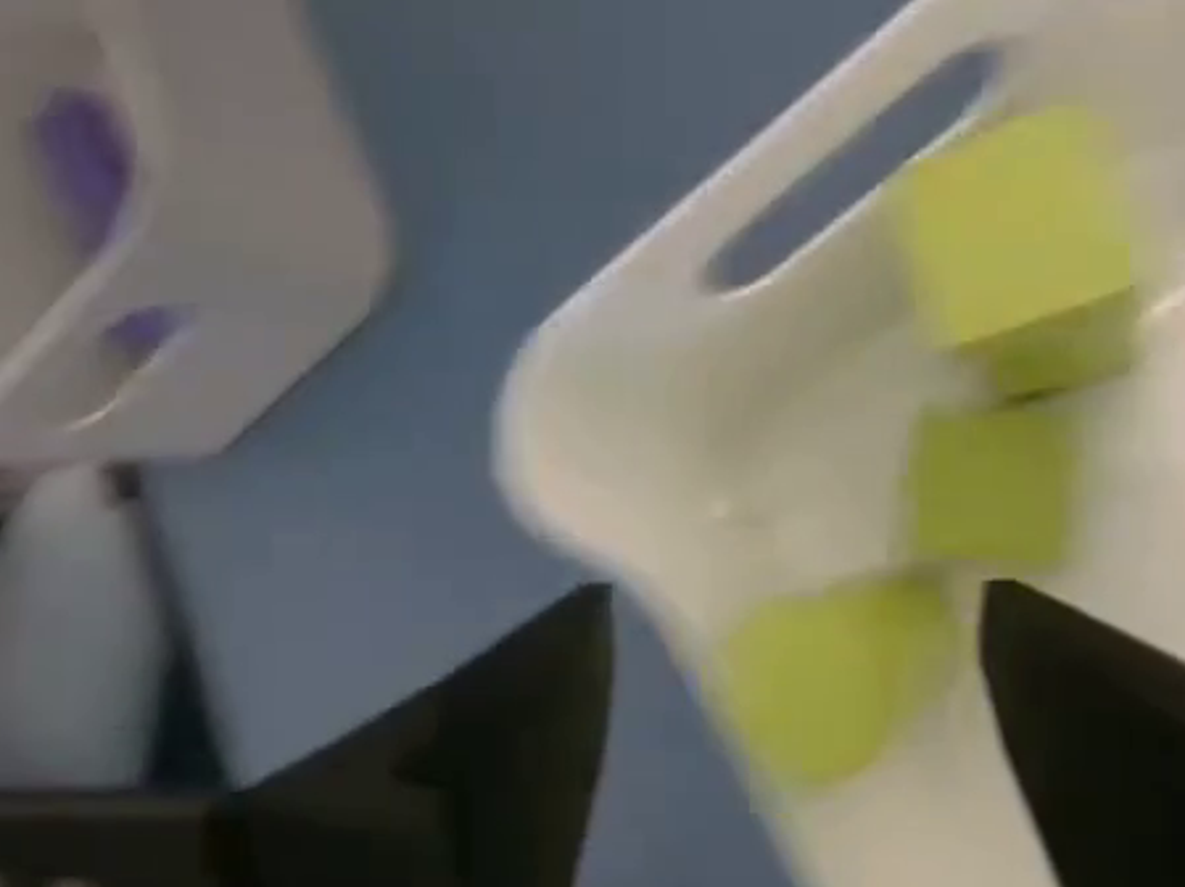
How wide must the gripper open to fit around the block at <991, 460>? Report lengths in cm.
It's about 3.0 centimeters across.
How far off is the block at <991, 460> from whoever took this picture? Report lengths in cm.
Depth: 16.2 centimeters.
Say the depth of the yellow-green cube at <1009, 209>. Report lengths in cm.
I'd estimate 12.1 centimeters.
